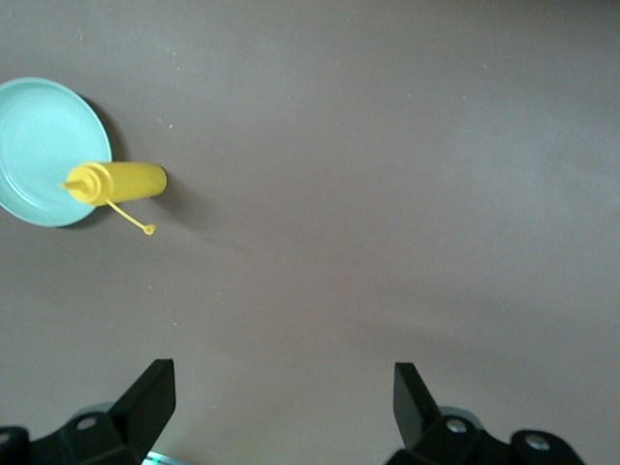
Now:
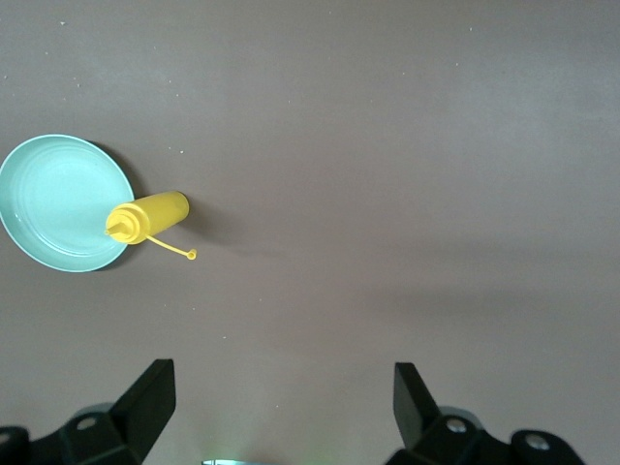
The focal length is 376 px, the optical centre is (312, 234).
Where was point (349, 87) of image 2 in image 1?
[351, 98]
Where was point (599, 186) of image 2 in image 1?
[584, 252]
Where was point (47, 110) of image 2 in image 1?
[45, 56]
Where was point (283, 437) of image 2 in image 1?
[212, 440]
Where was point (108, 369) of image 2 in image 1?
[49, 331]
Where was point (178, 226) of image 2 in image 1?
[151, 200]
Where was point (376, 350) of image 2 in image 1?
[325, 371]
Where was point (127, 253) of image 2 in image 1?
[93, 216]
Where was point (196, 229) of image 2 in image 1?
[168, 207]
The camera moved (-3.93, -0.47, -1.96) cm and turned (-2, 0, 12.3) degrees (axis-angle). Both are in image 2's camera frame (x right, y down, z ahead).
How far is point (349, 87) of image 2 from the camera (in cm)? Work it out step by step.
In image 1: (351, 98)
Lens distortion: small
Corrected for the turn = (351, 98) rotated by (2, 0, -12.3) degrees = (320, 78)
Disparity in x = 320 - 349 = -29 px
Pixels from centre = 320 - 312 = 8 px
Depth = (focal length * move right - pixels from centre * move ahead) / disparity = (376 * (-3.93) - 8 * (-1.96)) / (-29) = (-1477.68 - (-15.68)) / (-29) = -1462 / (-29) = 50.4 cm
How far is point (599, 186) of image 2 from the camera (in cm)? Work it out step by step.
In image 1: (584, 252)
Lens distortion: small
Corrected for the turn = (584, 252) rotated by (2, 0, -12.3) degrees = (581, 181)
Disparity in x = 581 - 599 = -18 px
Pixels from centre = 581 - 312 = 269 px
Depth = (focal length * move right - pixels from centre * move ahead) / disparity = (376 * (-3.93) - 269 * (-1.96)) / (-18) = (-1477.68 - (-527.24)) / (-18) = -950.44 / (-18) = 52.8 cm
